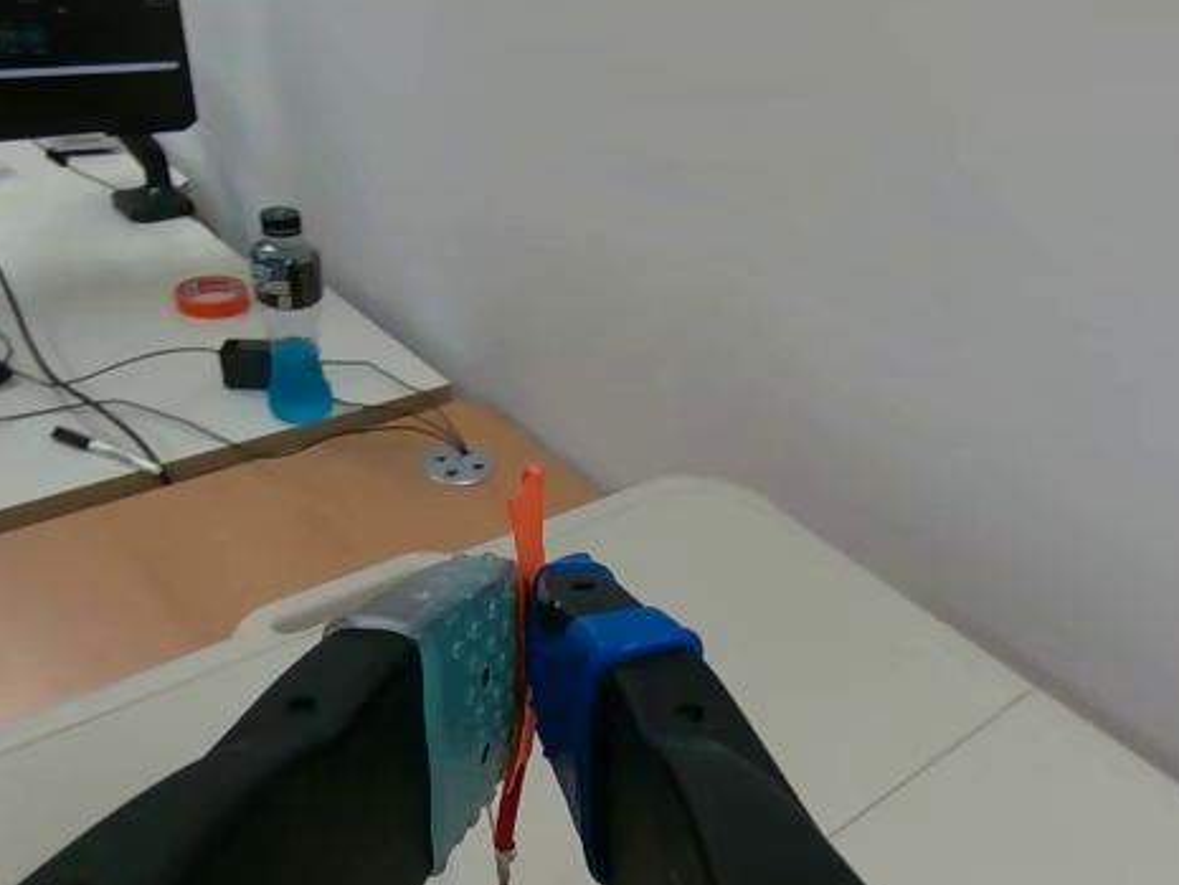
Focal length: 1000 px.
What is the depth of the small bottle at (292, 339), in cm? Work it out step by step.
Physical size ≈ 22.6 cm
Edge pixels: (281, 207), (300, 422)
Size in the image = √((300 - 281)² + (422 - 207)²) = 216 px
Depth = focal length · physical size / size in the image = 1000 · 22.6 / 216 = 104.6 cm
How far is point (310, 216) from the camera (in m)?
1.327
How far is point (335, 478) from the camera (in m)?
1.023
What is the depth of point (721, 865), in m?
0.070
